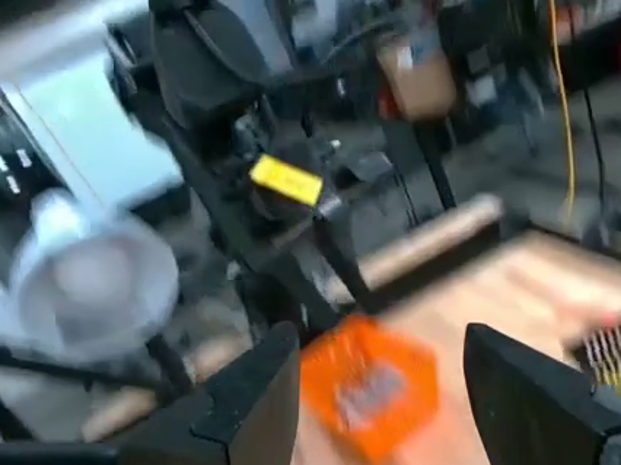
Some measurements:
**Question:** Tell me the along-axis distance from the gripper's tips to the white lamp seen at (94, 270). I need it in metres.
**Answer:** 0.279

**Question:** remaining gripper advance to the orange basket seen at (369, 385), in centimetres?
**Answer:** 34.9

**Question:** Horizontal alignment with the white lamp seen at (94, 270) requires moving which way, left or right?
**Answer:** left

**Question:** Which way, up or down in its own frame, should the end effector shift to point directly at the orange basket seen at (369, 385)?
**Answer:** down

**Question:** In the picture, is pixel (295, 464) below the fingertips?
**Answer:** yes

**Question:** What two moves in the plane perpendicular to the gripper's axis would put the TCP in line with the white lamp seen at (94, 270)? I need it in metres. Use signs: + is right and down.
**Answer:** (-0.226, 0.093)

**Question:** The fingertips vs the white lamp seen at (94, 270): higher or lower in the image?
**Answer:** lower

